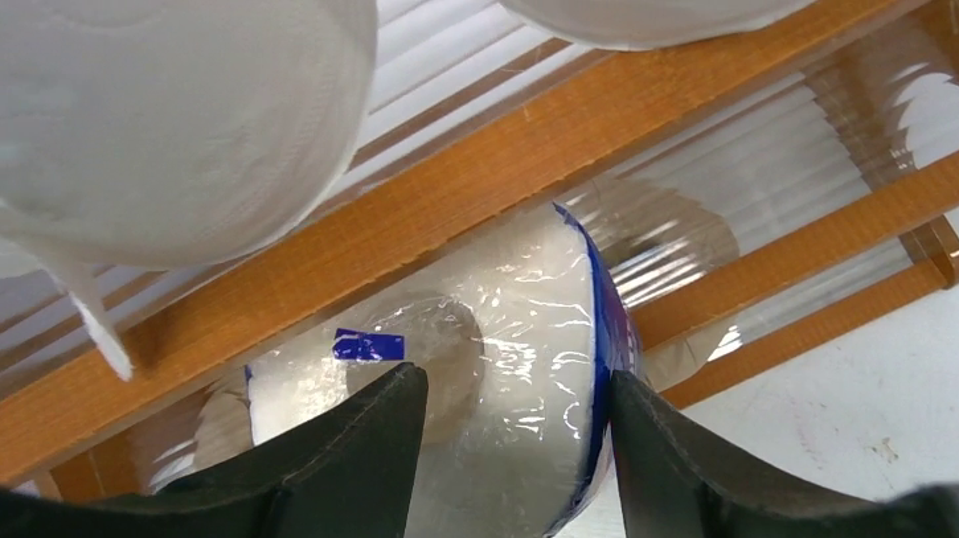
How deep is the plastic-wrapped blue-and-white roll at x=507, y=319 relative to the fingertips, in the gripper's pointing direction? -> Looks like 0.7 centimetres.
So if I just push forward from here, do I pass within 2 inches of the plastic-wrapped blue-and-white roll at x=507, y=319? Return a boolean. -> true
